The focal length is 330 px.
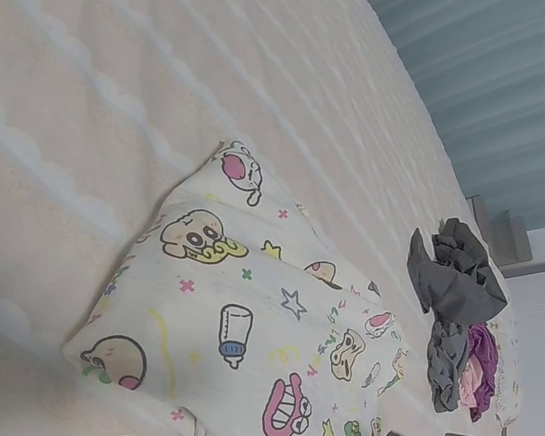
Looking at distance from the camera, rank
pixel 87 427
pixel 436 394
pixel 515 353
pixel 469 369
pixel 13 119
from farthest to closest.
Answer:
pixel 515 353
pixel 469 369
pixel 436 394
pixel 13 119
pixel 87 427

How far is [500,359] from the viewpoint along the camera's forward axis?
3.468 feet

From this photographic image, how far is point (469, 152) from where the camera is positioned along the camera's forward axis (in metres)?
1.60

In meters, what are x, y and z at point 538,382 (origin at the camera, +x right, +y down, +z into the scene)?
(1.290, 0.734, 1.159)

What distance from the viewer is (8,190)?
5.86 inches

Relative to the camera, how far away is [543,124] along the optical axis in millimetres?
1320

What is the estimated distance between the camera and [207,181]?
0.748 ft

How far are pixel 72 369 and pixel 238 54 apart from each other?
1.081 ft

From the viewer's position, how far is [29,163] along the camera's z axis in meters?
0.16

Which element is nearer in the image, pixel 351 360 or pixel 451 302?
pixel 351 360

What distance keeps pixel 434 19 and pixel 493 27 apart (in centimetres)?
25.2

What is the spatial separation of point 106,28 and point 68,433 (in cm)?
27.3

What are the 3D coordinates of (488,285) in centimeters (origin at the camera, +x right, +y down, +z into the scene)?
(47.9, 13.3, 63.3)

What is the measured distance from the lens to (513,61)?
46.81 inches

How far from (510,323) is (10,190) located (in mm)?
1715

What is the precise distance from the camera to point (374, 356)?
285 mm

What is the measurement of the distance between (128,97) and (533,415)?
6.024 feet

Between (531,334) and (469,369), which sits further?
(531,334)

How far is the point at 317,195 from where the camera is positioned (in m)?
0.38

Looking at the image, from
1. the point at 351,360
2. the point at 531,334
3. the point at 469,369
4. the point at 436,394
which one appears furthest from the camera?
the point at 531,334

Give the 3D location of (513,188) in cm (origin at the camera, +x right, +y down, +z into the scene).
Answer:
(139.4, -22.6, 166.4)

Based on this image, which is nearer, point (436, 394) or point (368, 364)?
point (368, 364)

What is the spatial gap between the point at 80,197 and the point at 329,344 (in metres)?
0.20
